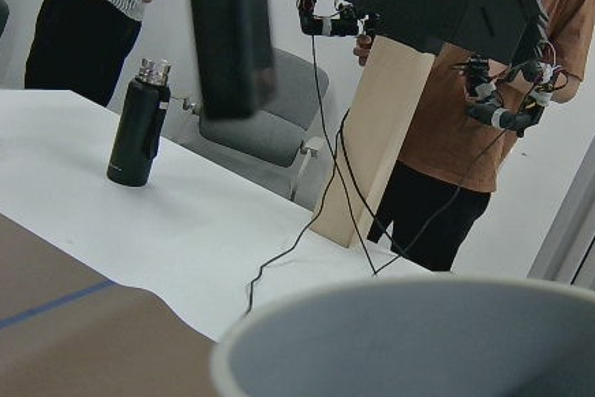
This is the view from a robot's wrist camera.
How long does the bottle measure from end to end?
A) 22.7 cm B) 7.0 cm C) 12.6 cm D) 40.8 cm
A
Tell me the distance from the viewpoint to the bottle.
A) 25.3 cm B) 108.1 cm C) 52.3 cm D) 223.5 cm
B
